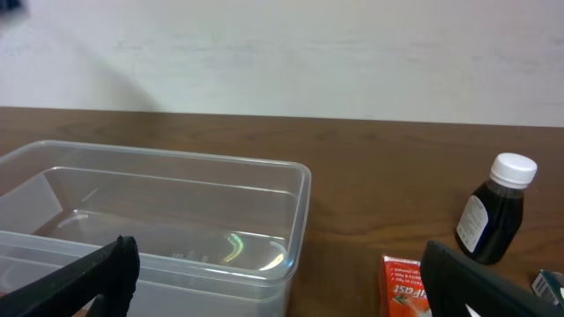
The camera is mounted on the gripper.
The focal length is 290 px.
[request] In this wrist-cam shot, is the container at (x=210, y=210) right of the fingers?
[reply] no
[request] gripper to the white cap: go left or go right?
[reply] right
[request] Ignoring left-right and up-down, how far ahead of the fingers along the tool axis is the white cap?
[reply] about 148mm
